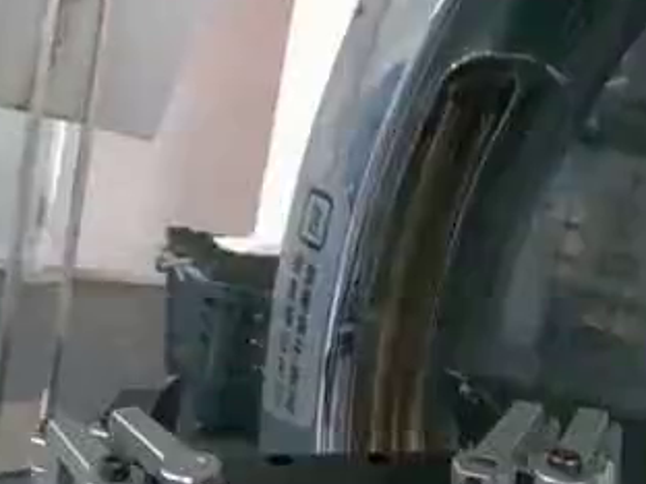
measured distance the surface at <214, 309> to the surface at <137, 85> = 1.8ft
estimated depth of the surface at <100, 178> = 10.4ft
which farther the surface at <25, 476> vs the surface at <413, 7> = the surface at <25, 476>
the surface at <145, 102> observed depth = 5.2ft
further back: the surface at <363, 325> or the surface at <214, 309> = the surface at <214, 309>
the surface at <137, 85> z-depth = 5.1ft
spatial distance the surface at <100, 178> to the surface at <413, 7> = 10.2ft
